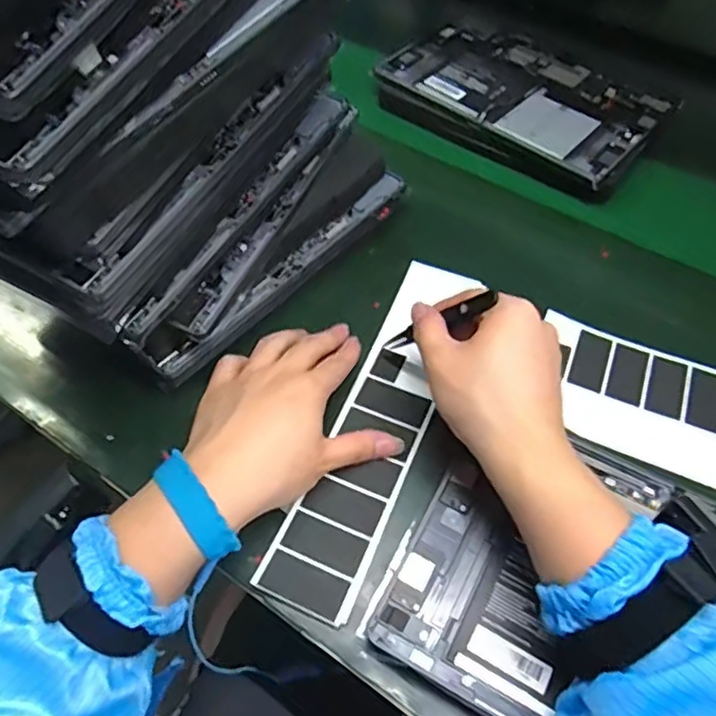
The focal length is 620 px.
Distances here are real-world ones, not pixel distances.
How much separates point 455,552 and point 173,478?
0.542ft

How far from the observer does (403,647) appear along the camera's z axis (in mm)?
332

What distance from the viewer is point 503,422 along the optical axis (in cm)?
31.1

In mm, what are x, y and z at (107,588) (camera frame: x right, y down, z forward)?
(-125, 115, 309)

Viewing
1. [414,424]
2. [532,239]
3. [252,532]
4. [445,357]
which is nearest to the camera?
[445,357]

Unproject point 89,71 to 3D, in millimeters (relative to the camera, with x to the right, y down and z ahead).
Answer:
(-124, -132, 285)

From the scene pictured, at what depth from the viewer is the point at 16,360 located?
452 mm

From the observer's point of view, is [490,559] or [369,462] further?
[369,462]

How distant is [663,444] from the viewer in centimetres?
40.5

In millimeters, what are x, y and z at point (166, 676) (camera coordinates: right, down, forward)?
(-180, 300, 583)

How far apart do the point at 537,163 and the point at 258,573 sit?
16.48 inches

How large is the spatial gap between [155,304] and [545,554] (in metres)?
0.262

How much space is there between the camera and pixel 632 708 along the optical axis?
0.244 meters

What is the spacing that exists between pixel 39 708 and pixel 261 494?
14.3cm

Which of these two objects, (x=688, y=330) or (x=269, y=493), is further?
(x=688, y=330)

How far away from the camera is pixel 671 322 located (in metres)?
0.461

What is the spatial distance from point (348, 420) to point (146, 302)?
0.496 feet

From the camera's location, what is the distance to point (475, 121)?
57.5cm

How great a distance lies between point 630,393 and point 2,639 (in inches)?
15.73

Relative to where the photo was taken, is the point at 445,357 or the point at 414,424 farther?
the point at 414,424

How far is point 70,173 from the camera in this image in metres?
0.283

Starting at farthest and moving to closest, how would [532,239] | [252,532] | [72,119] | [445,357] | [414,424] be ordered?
[532,239] > [414,424] > [252,532] > [445,357] > [72,119]

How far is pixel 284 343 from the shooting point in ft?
1.353
